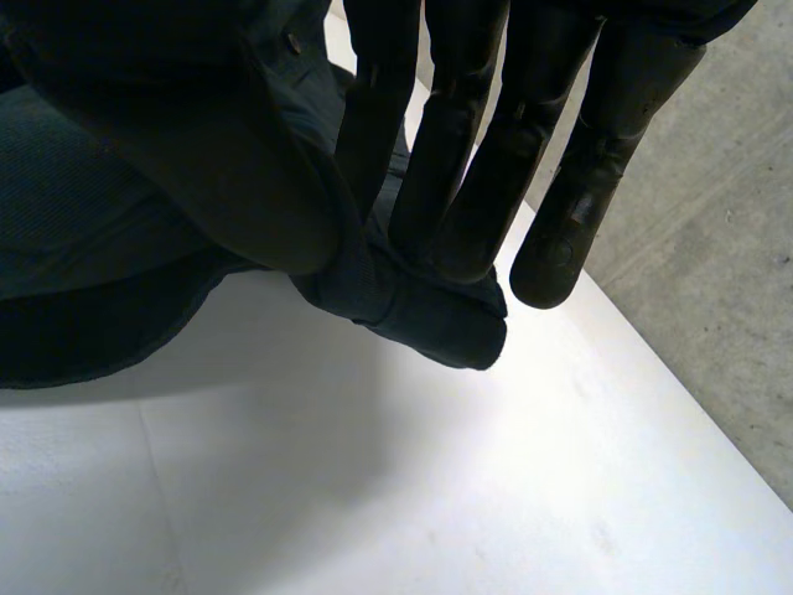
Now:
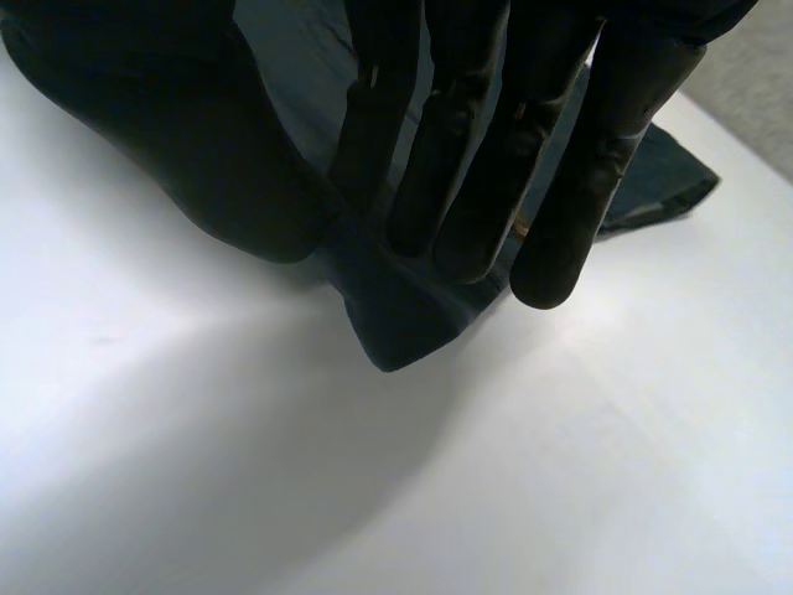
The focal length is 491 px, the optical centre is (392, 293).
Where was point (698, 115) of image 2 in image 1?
[670, 383]
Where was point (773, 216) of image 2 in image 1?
[771, 555]
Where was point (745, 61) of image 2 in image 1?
[724, 335]
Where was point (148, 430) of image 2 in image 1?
out of view
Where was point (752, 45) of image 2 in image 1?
[732, 320]
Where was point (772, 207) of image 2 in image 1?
[767, 538]
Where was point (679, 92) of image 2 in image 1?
[649, 348]
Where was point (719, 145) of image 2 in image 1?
[695, 429]
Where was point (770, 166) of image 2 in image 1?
[751, 466]
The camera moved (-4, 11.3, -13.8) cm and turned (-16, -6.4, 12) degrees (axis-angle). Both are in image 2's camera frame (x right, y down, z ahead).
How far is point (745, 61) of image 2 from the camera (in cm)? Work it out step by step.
Match in image 1: (724, 335)
Lens distortion: small
With the camera's turn undone = (724, 335) rotated by (16, 6.4, -12) degrees = (812, 109)
Shift in x = 812 - 745 = 67 px
Pixels from centre = 812 - 392 = 420 px
Depth = (focal length * move right - pixels from centre * move ahead) / shift = (491 * (-4) - 420 * (-13.8)) / 67 = (-1964 - (-5796)) / 67 = 3832 / 67 = 57.2 cm
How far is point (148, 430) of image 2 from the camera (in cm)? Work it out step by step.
Match in image 1: out of view, so can't triangulate
Depth by eye: about 19.2 cm
